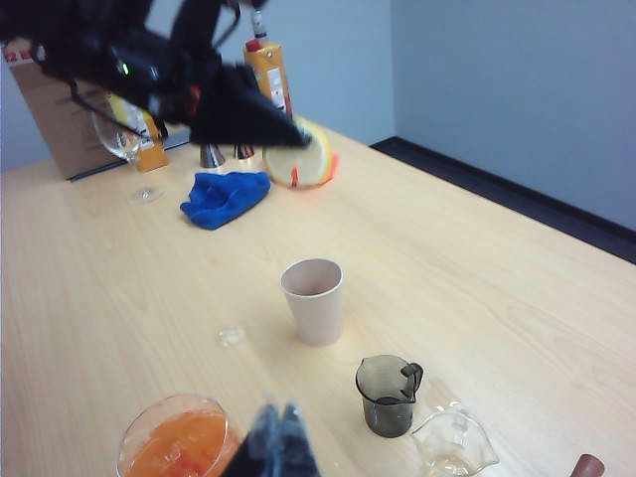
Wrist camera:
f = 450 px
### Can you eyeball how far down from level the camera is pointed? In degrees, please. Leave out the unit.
34

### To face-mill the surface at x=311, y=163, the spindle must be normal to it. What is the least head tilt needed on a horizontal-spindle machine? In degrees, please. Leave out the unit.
13

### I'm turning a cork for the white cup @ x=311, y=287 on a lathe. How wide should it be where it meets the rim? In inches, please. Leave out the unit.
2.6

